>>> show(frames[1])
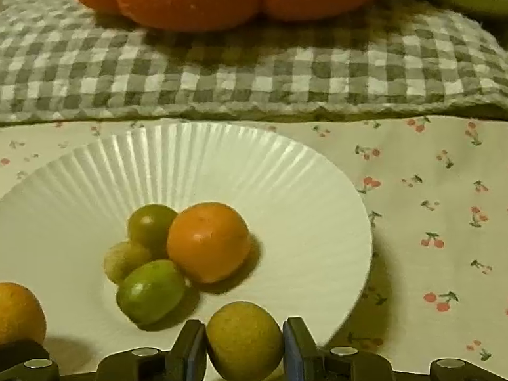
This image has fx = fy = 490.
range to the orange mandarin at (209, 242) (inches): 9.2
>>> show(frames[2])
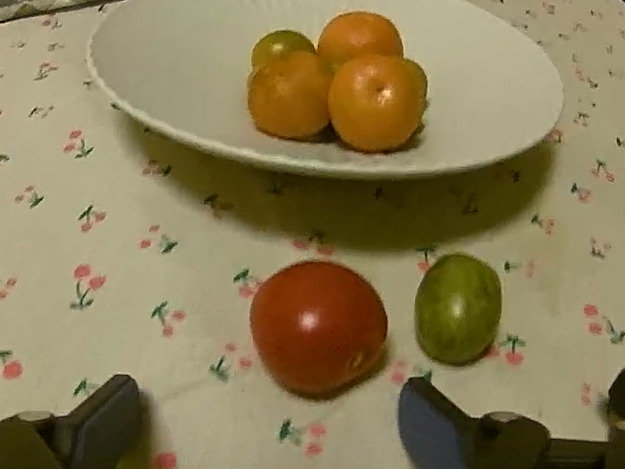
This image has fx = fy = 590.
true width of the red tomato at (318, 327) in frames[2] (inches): 1.4
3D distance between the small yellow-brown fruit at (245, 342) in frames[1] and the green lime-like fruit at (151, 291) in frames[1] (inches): 4.2
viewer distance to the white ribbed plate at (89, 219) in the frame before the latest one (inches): 11.1
